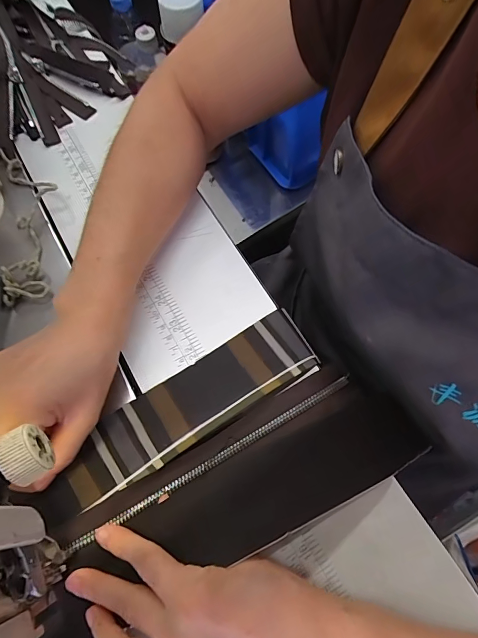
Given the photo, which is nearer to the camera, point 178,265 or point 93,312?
point 93,312

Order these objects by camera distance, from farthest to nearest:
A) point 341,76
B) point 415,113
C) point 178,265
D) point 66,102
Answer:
point 66,102 > point 178,265 > point 341,76 > point 415,113

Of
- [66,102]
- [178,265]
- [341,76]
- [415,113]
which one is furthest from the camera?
[66,102]

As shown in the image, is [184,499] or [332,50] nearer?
[184,499]

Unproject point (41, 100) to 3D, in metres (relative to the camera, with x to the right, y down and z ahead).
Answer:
(-0.187, -0.202, 0.375)

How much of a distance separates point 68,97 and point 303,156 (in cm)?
37.3

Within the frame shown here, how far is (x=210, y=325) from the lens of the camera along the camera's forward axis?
284 mm

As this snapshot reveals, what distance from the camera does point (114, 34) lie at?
2.113ft

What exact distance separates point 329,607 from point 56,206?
0.351m

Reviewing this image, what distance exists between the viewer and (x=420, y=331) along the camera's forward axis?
0.212 m

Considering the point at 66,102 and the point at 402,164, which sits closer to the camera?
the point at 402,164

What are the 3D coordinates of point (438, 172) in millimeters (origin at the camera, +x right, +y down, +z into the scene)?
(102, -73, 201)

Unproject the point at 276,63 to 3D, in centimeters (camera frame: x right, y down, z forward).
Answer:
(2.6, -17.2, 27.6)

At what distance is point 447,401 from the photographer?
0.211m

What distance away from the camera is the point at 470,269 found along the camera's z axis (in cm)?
16.8

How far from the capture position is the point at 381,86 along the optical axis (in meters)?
0.221

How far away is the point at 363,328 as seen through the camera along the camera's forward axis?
245 mm

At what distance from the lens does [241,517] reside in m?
0.211

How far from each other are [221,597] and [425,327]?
0.576 feet

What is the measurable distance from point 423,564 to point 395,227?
0.201 meters

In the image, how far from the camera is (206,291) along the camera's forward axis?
0.980 feet

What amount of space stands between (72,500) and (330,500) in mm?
164

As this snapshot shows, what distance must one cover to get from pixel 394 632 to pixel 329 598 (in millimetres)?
34
